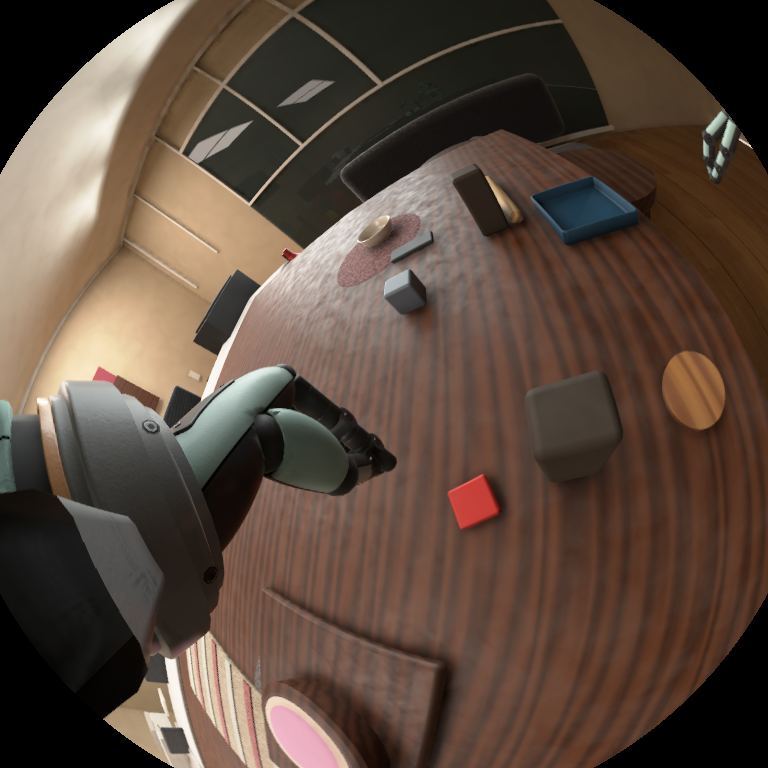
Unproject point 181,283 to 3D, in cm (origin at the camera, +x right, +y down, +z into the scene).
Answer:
(-361.2, -179.3, 349.3)

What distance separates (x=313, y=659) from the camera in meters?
0.240

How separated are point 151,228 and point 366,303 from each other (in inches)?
178.94

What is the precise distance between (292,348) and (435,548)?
2.205ft

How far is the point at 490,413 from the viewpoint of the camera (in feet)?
0.995

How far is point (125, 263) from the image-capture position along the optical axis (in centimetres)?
256.5

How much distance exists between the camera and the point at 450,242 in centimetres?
50.5

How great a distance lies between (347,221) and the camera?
1087 millimetres

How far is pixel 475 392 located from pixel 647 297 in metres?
0.282

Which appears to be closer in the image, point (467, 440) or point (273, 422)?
point (273, 422)

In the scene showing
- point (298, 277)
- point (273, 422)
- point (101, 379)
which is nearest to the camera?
point (273, 422)

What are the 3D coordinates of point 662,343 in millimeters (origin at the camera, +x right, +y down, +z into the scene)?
(324, -47, 180)

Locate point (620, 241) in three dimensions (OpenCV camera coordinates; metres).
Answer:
(0.369, -0.222, 0.249)

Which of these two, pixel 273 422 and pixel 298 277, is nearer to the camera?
pixel 273 422

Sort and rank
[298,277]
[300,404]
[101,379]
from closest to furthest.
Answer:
[300,404] → [298,277] → [101,379]

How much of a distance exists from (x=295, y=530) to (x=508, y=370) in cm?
45.0

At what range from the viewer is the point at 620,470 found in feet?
0.581

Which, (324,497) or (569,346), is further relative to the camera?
(324,497)

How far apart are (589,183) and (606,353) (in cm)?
39.7

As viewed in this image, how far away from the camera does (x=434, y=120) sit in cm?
124.4

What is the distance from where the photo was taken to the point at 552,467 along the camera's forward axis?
143 mm

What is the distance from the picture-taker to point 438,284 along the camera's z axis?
18.44 inches

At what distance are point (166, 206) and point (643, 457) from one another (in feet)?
15.208
